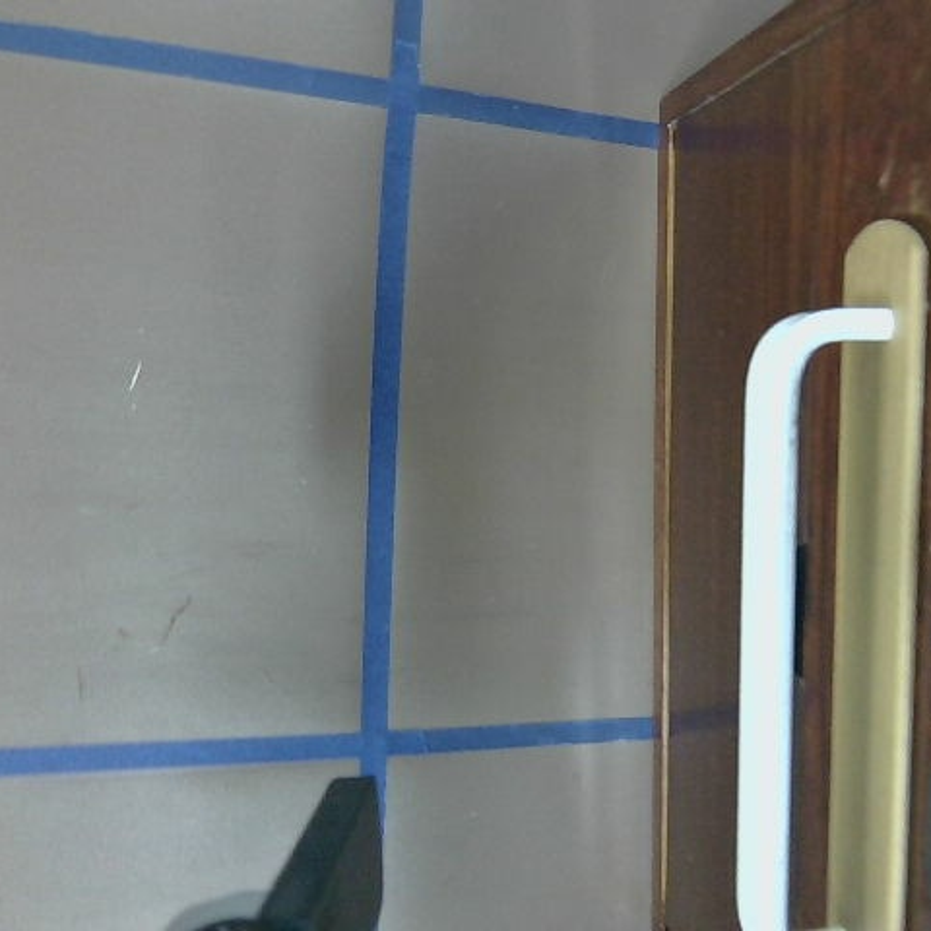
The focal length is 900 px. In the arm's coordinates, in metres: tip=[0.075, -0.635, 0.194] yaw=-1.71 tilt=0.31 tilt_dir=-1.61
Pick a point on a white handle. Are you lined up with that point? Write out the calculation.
White handle: pixel (776, 367)
Going straight down, the gripper lands at: (461, 581)
Error right in the image ≈ 0.046 m
Error up in the image ≈ 0.075 m
Image right, in the arm's axes = (cos(yaw), sin(yaw)) = (cos(-1.71), sin(-1.71)) = (-0.139, -0.990)
Image up, in the arm's axes = (-sin(yaw), cos(yaw)) = (0.990, -0.139)
Move = error right * image right + error up * image up = 0.046 * (-0.139, -0.990) + 0.075 * (0.990, -0.139) = (0.068, -0.056) m
Target = tip + move = (0.075, -0.635) + (0.068, -0.056) = (0.143, -0.691) m
Length of the move = sqrt(0.068^2 + (-0.056)^2) = 0.088 m
Lined up (within 0.02 m)? 0.088 >= 0.02, so no
